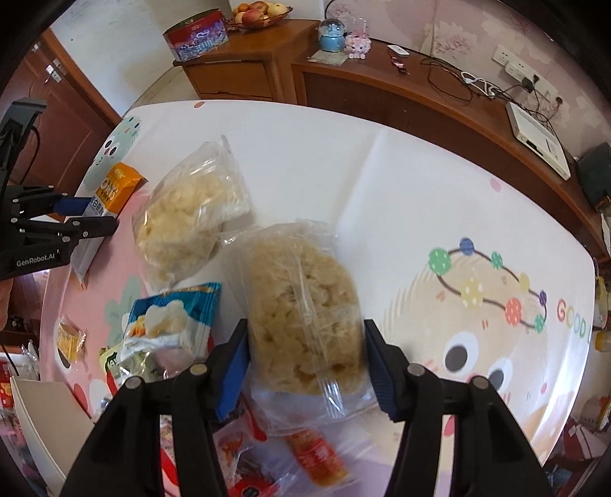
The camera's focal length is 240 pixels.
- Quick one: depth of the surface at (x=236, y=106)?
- Somewhere near 0.176 m.
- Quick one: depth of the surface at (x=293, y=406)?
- Somewhere near 0.095 m.
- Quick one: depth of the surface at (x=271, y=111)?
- Somewhere near 0.170 m.
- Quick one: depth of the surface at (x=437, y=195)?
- Somewhere near 0.139 m.
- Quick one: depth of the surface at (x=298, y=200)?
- Somewhere near 0.146 m.
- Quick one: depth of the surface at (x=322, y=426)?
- Somewhere near 0.113 m.
